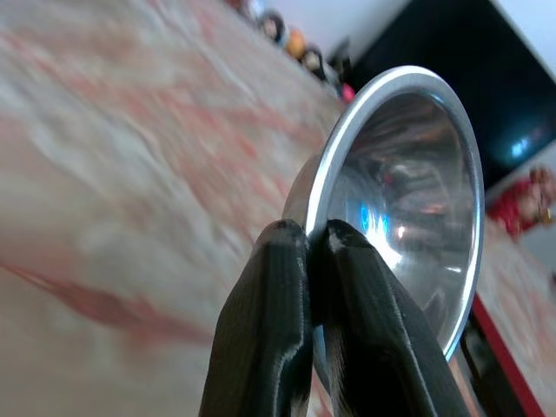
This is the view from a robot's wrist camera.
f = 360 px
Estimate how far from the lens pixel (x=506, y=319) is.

Its depth is about 0.524 m.

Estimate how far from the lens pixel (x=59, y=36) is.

Its depth is about 0.284 m.

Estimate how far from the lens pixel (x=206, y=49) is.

Its depth is about 0.484 m.

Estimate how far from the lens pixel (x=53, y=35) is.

Its depth is about 0.279 m.

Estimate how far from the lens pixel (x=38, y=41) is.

Its depth is about 0.263 m.

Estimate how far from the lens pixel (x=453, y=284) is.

Its depth is about 0.166 m.

